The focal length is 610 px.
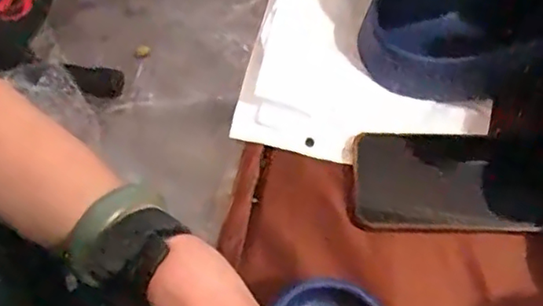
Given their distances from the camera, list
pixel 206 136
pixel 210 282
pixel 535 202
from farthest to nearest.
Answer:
1. pixel 206 136
2. pixel 535 202
3. pixel 210 282

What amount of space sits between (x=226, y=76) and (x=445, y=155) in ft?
2.893

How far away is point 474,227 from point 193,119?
2.981 feet

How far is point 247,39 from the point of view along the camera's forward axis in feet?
4.405

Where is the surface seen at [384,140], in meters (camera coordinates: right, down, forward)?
(0.086, -0.010, 0.460)

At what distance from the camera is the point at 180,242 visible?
0.333m

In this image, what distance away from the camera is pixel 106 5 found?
4.627ft

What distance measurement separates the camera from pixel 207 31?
1362 millimetres

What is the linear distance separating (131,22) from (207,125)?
1.071 ft

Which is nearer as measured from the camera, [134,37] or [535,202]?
[535,202]

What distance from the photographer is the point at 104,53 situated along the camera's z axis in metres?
1.336

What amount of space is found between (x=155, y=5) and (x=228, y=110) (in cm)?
35.2

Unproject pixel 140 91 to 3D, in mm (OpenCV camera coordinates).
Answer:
(-274, -128, 1281)

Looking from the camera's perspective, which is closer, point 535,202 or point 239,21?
point 535,202

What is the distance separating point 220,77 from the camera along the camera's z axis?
1288mm

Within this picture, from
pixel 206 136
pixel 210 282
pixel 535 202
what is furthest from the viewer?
pixel 206 136

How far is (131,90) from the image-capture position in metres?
1.289

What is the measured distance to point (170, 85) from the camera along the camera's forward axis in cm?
130.9

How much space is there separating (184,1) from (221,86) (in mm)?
287

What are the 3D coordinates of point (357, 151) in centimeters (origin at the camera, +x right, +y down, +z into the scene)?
(6.5, -0.1, 45.9)

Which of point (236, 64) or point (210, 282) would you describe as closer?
point (210, 282)

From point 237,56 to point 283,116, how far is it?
2.825ft

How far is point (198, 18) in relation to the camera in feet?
4.565
